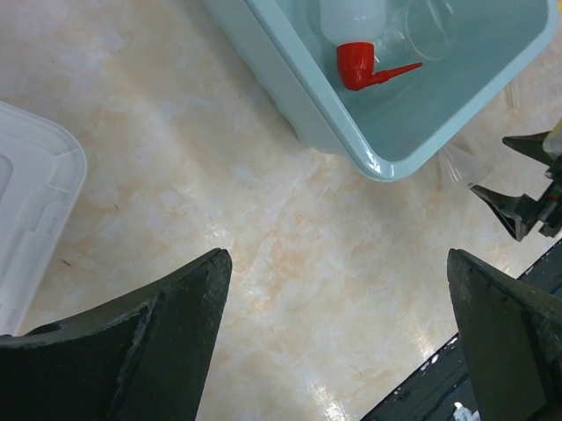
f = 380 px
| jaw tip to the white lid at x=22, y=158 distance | 256 mm |
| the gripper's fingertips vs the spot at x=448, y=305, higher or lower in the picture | higher |
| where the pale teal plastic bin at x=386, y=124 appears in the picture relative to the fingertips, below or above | above |
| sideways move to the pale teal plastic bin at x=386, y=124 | right 40 mm |
